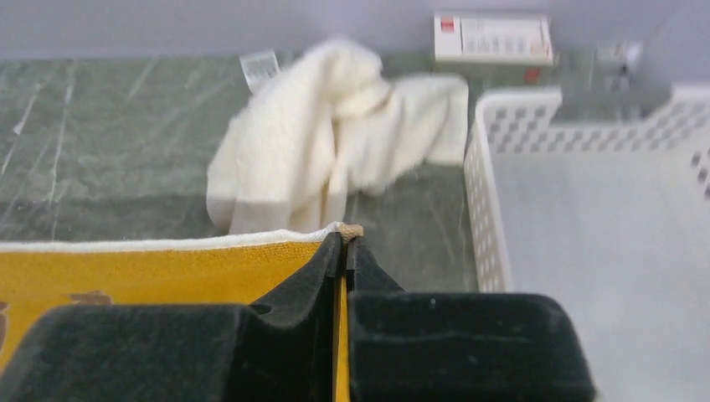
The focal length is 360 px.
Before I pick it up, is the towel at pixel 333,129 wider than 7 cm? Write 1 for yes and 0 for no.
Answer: 1
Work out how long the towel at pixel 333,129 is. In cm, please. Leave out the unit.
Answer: 24.5
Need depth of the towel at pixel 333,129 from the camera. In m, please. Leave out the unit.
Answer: 0.297
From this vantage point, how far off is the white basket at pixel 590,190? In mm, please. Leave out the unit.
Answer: 320
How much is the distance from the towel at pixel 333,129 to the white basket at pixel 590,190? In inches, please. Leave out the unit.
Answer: 9.2
